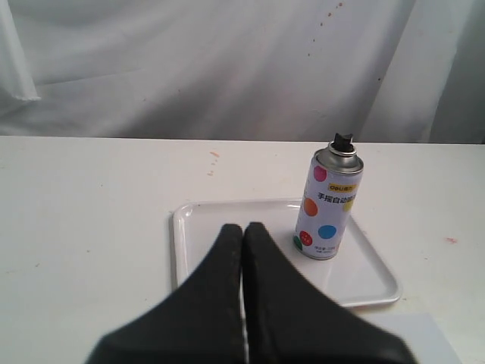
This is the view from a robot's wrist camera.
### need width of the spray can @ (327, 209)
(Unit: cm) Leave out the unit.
6.0

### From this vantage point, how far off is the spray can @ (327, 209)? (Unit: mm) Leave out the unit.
446

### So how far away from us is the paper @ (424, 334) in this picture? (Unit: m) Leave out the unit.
0.406

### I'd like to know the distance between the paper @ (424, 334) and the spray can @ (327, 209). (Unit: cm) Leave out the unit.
16.5

